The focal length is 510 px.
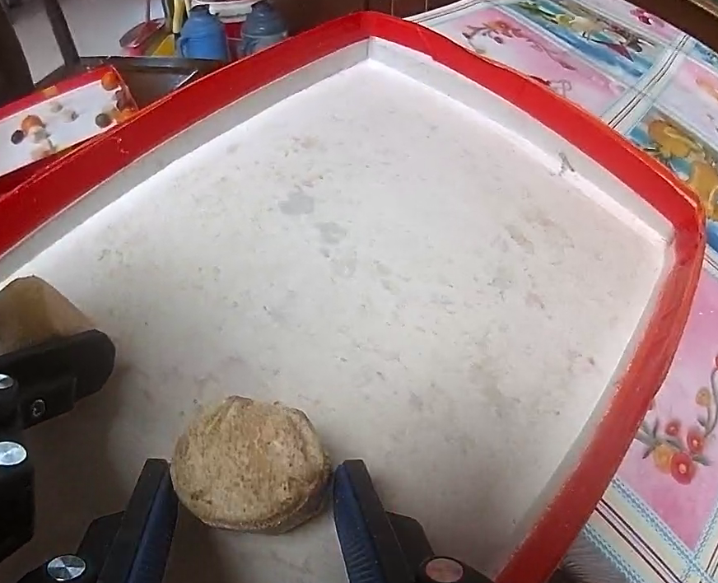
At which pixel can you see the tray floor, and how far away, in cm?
(377, 254), 17.9 cm

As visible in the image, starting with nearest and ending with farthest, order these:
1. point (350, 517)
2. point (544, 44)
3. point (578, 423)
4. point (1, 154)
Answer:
point (350, 517), point (578, 423), point (544, 44), point (1, 154)

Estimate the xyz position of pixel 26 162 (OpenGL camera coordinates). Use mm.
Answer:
(-463, 200, -598)

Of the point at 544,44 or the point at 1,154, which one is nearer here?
the point at 544,44

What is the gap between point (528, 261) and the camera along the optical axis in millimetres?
186

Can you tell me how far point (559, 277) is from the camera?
0.183 m

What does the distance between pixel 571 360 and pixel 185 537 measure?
0.133 metres

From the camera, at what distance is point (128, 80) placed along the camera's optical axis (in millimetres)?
791

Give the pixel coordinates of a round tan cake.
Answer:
(251, 478)

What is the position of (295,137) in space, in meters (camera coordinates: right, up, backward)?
(-0.026, 0.068, -0.217)

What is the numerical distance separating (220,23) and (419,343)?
1.590 m

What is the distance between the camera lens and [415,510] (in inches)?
4.97

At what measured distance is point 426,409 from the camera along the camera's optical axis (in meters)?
0.145

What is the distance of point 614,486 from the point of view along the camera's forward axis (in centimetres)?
13.8

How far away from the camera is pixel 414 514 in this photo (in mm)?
125

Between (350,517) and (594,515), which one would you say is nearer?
(350,517)

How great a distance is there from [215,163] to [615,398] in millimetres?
175

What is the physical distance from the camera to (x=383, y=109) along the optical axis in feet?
0.778
